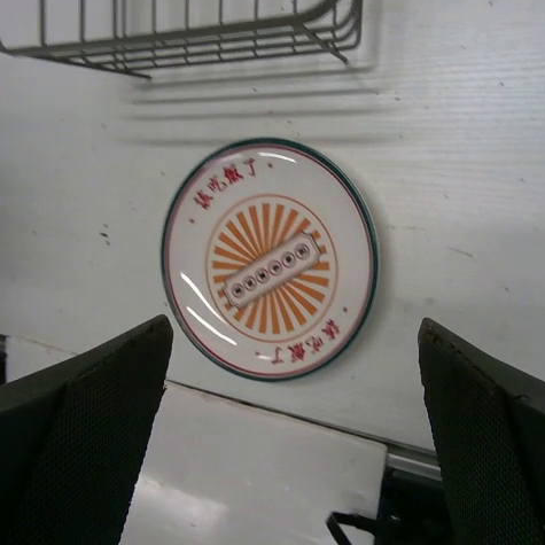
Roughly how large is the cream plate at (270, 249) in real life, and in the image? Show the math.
True size ≈ 18.0 cm
Edges: (269, 139), (269, 379)
Size in pixels = 379 - 139 = 240 px
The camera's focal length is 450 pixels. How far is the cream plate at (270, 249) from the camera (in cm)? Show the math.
Distance from the camera = focal length · true size / size in pixels = 450 · 18.0 / 240 = 33.8 cm
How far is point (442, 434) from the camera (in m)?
0.121
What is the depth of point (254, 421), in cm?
36.8
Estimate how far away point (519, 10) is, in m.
0.272
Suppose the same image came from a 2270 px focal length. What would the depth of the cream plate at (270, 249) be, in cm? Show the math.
Distance from the camera = focal length · true size / size in pixels = 2270 · 18.0 / 240 = 170.2 cm
